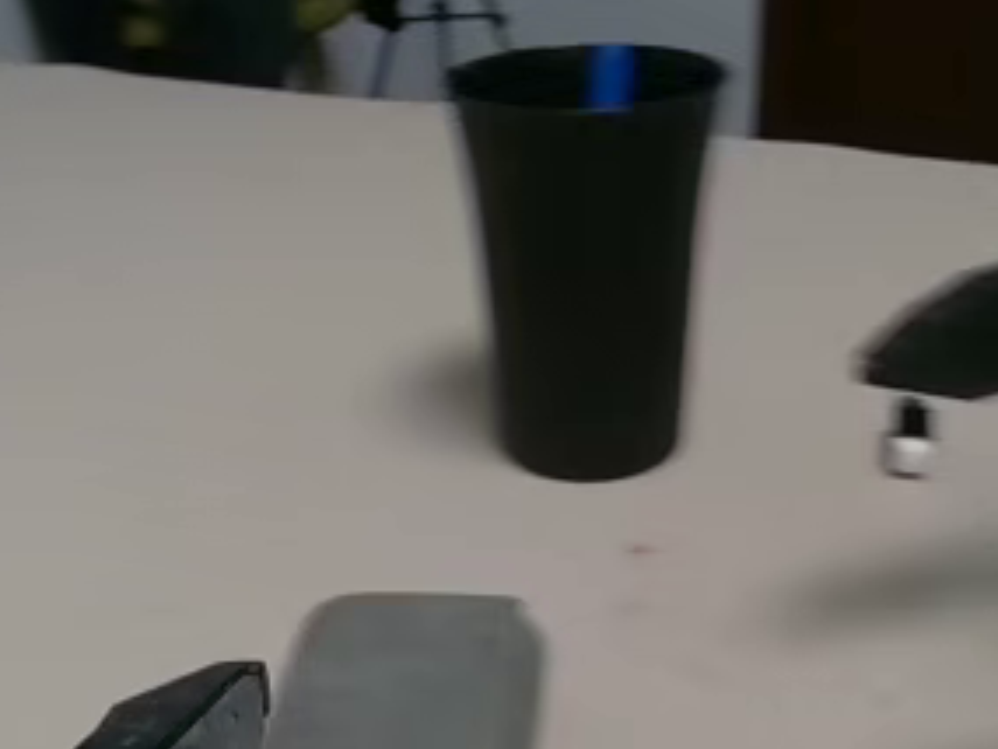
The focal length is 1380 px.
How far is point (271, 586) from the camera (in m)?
0.385
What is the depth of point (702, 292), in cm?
56.1
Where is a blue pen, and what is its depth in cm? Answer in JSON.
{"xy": [611, 57], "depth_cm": 42.3}
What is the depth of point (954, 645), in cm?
34.7
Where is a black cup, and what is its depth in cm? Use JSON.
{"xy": [586, 190], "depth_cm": 37.1}
